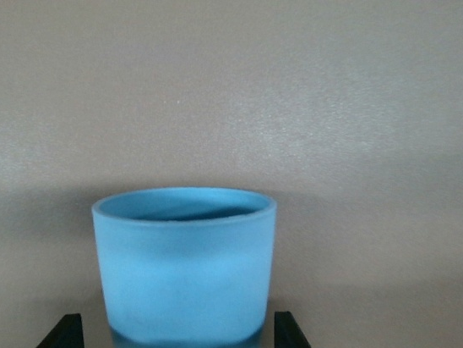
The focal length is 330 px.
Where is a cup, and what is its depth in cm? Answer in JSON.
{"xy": [185, 253], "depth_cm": 11.8}
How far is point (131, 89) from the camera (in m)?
0.170
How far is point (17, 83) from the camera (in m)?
0.172
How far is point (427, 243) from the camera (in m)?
0.169
